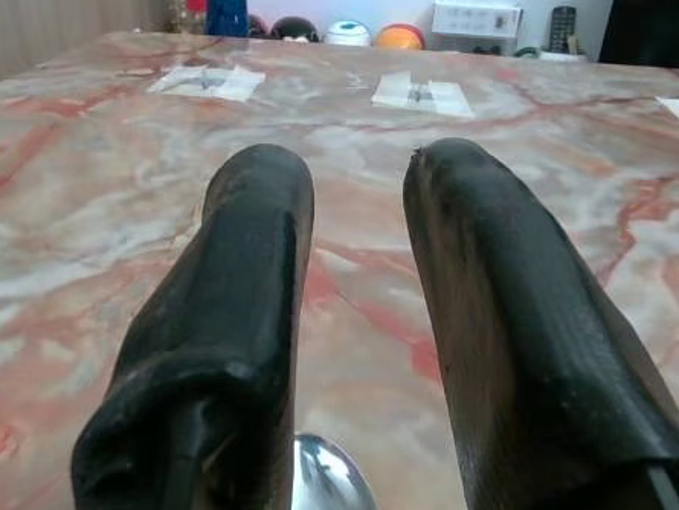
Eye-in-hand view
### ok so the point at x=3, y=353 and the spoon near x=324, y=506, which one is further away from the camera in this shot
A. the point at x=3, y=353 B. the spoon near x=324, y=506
A

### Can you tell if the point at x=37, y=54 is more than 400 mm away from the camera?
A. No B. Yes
B

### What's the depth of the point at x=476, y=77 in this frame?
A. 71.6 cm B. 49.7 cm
A

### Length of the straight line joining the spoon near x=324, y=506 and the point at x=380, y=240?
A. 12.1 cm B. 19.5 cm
B

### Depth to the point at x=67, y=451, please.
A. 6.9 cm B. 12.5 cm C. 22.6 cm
C

